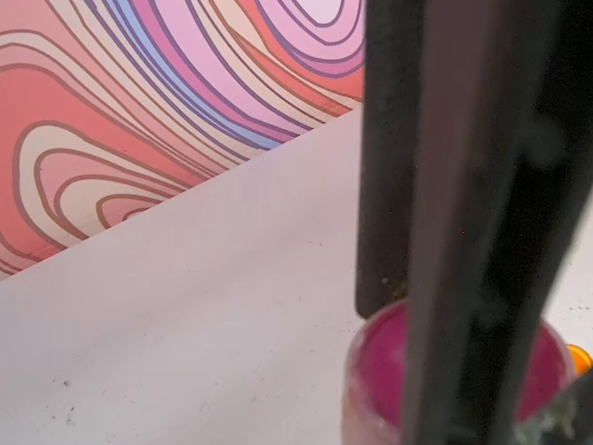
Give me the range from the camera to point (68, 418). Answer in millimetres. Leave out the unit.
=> 400
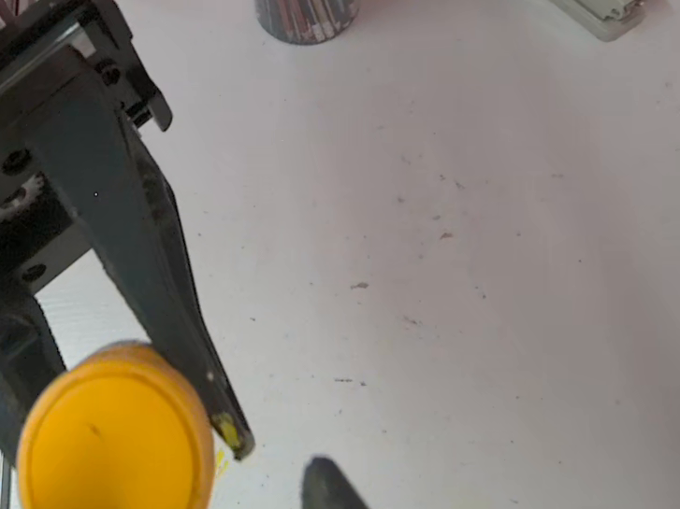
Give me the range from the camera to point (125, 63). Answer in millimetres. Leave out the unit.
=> 154
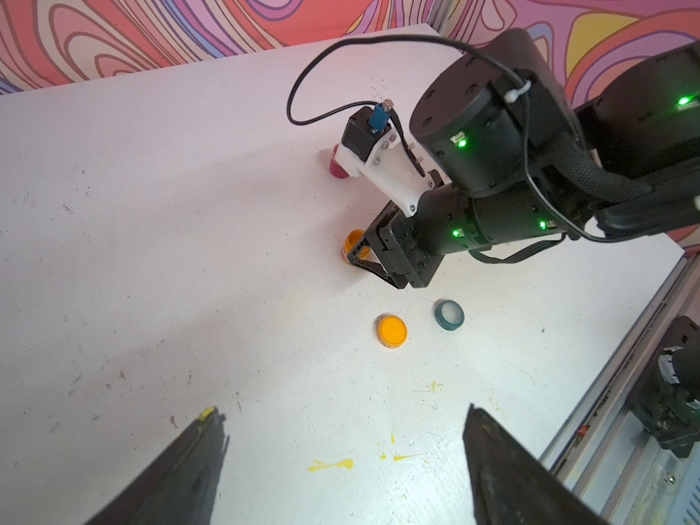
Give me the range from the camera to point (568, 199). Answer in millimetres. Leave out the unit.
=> 182
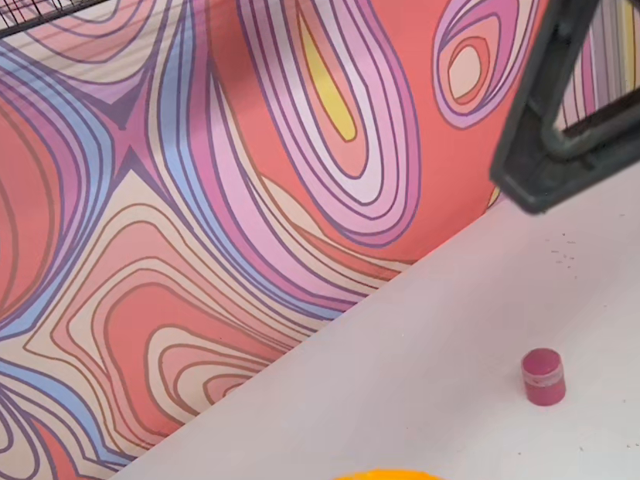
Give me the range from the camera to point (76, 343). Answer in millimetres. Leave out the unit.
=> 553
